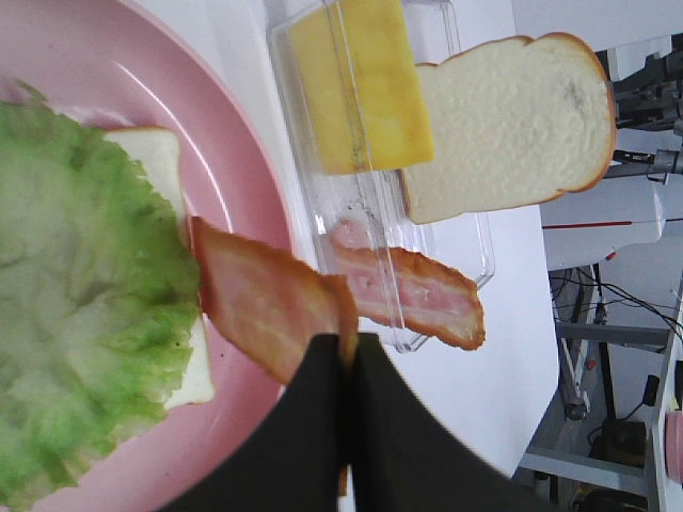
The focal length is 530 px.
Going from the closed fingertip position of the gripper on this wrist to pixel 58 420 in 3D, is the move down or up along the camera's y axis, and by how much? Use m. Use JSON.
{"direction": "down", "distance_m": 0.026}

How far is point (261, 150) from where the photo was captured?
0.727 feet

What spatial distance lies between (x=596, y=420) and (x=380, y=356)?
4.129 m

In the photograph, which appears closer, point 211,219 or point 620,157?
point 211,219

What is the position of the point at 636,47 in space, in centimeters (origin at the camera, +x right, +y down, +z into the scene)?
(67.9, -42.4, 121.6)

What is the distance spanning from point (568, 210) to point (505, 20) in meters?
1.304

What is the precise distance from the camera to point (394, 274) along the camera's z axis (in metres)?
0.270

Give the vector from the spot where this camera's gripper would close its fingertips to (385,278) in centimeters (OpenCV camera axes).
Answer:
(2.4, -0.8, 15.1)

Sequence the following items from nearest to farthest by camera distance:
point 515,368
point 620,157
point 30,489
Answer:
point 30,489 < point 515,368 < point 620,157

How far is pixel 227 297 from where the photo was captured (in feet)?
0.603

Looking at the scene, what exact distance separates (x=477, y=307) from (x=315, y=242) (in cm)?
10.6

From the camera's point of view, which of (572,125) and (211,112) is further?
(572,125)

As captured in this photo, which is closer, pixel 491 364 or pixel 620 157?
pixel 491 364

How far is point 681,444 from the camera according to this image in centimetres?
149.6

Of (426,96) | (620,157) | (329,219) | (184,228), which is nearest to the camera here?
(184,228)

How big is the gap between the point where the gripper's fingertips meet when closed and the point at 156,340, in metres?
0.092

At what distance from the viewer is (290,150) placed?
289 millimetres

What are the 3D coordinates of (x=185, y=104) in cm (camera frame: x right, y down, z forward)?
(-6.1, -5.1, 20.9)

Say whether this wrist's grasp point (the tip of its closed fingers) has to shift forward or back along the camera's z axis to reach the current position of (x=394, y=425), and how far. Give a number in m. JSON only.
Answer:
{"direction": "back", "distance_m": 0.041}

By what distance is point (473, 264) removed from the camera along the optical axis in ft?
1.244

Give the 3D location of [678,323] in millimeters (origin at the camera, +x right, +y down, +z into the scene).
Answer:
(1174, 316, 1845)

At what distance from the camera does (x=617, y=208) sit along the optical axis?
1619mm

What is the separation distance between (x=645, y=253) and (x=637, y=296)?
0.896 ft

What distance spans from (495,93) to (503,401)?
1.073ft

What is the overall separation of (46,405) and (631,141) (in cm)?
154.6

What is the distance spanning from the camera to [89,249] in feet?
0.554

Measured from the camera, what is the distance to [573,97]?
306 mm
